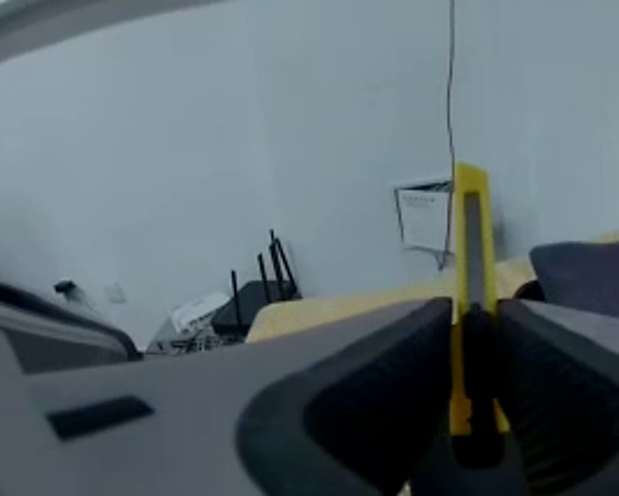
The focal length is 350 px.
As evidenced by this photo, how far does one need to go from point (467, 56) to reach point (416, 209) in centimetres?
48.1

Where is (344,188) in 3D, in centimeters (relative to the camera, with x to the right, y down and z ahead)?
(9.7, -17.2, 106.1)

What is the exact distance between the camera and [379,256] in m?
1.145

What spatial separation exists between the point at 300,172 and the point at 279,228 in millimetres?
202

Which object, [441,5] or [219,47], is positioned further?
[219,47]

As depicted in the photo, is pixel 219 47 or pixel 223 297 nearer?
pixel 219 47

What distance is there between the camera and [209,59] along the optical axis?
1.063 metres

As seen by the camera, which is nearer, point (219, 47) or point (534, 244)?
point (534, 244)

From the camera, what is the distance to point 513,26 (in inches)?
26.90

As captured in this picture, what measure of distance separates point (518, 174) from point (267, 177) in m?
0.785

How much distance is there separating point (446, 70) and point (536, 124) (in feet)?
1.005

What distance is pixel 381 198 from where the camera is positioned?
3.449ft

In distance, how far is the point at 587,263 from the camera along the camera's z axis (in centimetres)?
24.8

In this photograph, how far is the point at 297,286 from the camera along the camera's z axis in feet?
4.092

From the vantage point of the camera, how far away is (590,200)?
1.786ft

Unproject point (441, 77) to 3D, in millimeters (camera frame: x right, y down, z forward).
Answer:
(341, -467, 846)

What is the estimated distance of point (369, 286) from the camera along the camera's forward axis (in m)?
1.202
